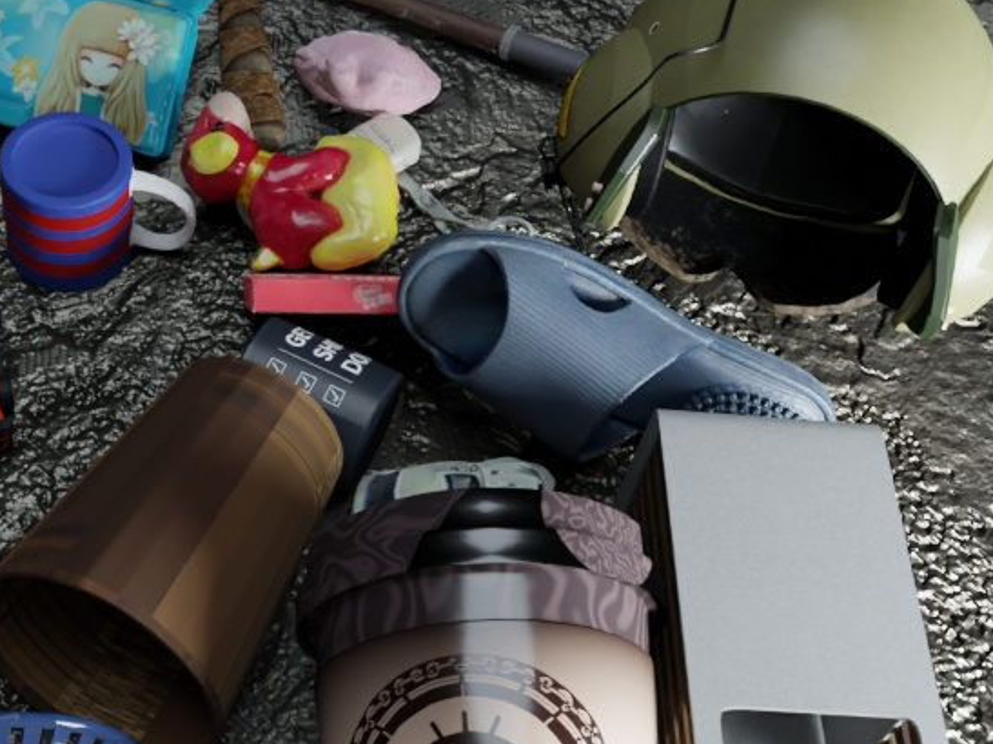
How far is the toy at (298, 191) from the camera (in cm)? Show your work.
Edges: (180, 157), (416, 156)
Physical span ≈ 14.0 cm
Span in pixels = √((416 - 180)² + (157 - 156)²) = 236 px
Focal length ≈ 1670 px
Distance = focal length · physical span / span in pixels = 1670 · 14.0 / 236 = 99.1 cm
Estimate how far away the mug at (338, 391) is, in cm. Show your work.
Edges: (242, 356), (387, 428)
Physical span ≈ 9.0 cm
Span in pixels = √((387 - 242)² + (428 - 356)²) = 162 px
Distance = focal length · physical span / span in pixels = 1670 · 9.0 / 162 = 92.8 cm
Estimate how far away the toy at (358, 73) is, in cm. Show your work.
Edges: (294, 54), (440, 91)
Physical span ≈ 9.6 cm
Span in pixels = √((440 - 294)² + (91 - 54)²) = 151 px
Distance = focal length · physical span / span in pixels = 1670 · 9.6 / 151 = 106.2 cm
